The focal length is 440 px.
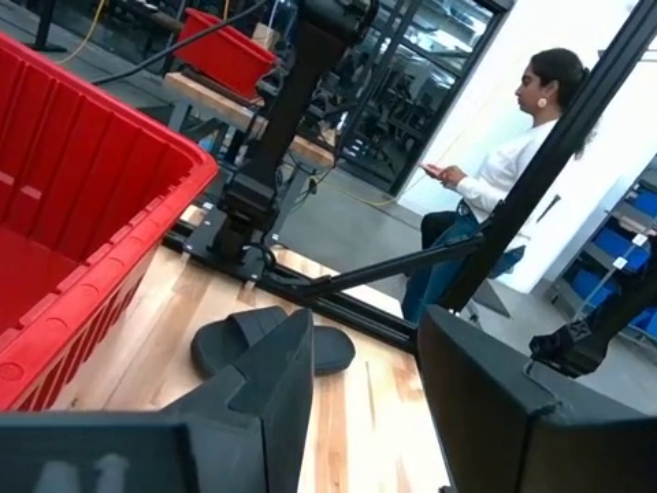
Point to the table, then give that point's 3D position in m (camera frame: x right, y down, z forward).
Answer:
(357, 390), at (0.041, 0.201, 0.613)

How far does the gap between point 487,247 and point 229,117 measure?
1465 millimetres

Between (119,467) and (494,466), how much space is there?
5.6cm

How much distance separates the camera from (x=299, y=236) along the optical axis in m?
3.234

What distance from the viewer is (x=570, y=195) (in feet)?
13.424

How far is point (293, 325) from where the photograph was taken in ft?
0.300

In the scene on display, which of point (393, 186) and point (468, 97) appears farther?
point (393, 186)

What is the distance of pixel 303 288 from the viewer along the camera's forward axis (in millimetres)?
735

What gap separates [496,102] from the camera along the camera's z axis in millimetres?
4444

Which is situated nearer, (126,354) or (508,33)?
(126,354)

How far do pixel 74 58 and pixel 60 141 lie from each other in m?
4.212

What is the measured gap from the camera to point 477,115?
4.540m

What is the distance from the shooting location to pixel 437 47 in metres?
4.815

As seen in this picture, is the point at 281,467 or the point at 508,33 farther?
the point at 508,33

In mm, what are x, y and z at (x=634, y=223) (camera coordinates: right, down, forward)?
(3046, -224, 4361)

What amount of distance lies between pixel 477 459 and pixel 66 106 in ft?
1.789

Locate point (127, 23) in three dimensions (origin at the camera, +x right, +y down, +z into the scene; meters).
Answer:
(-1.922, -2.132, 4.239)

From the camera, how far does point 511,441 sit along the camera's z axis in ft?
0.206
